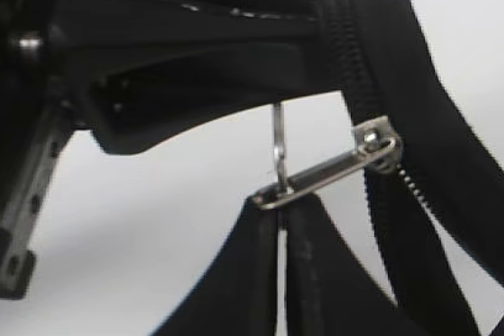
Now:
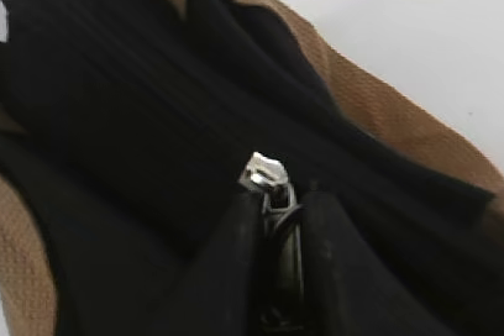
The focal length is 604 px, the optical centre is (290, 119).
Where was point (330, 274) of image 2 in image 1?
on the gripper
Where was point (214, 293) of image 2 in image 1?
on the gripper
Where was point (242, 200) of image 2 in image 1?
on the gripper
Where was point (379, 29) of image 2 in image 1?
out of view
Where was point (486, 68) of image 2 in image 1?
out of view
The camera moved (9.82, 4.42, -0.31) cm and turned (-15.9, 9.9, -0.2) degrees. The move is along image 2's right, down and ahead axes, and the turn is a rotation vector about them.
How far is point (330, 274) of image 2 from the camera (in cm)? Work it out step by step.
In image 1: it moves with the camera, so can't triangulate
Depth ≈ 8.8 cm
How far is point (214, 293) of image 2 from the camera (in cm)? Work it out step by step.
In image 1: it moves with the camera, so can't triangulate
Depth ≈ 8.3 cm
